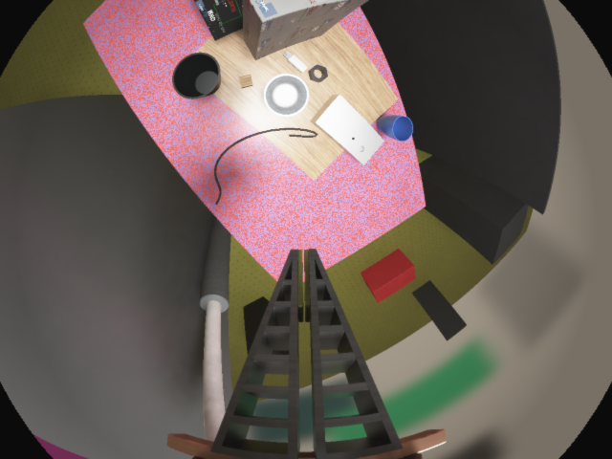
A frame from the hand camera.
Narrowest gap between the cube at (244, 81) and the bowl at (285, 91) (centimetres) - 2.3 centimeters
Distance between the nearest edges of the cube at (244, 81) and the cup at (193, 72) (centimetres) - 3.2 centimeters
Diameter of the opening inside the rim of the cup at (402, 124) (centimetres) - 5.2 centimeters
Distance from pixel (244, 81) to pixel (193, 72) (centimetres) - 9.3 centimeters
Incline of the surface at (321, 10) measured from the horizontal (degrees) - 90 degrees
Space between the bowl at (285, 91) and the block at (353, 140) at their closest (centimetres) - 3.1 centimeters
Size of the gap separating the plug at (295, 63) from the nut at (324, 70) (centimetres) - 0.6 centimeters
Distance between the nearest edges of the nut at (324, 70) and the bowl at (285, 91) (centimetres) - 2.1 centimeters
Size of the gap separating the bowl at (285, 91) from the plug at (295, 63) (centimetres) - 1.9 centimeters
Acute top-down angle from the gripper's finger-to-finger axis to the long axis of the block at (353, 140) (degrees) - 39 degrees
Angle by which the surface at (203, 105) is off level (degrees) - 0 degrees
